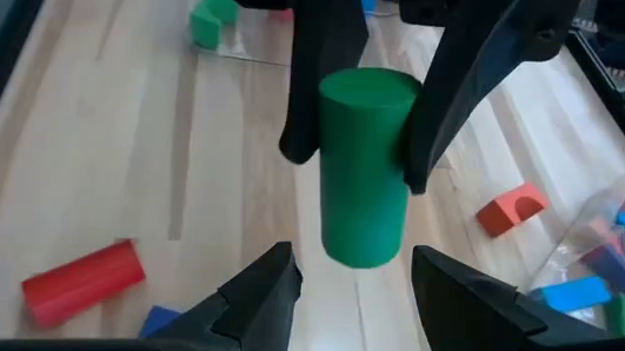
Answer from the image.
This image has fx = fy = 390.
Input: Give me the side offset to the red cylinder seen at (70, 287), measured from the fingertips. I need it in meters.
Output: left: 0.153m
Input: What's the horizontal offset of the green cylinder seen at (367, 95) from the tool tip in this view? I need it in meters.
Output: right: 0.002m
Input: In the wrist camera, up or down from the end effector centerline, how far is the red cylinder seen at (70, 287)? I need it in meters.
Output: down: 0.070m
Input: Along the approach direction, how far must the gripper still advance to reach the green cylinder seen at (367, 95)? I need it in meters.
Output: 0.012m
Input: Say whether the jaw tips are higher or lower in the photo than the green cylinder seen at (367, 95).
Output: lower
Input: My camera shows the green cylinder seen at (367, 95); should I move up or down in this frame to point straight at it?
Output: up
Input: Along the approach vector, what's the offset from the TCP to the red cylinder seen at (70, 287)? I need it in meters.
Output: 0.088m
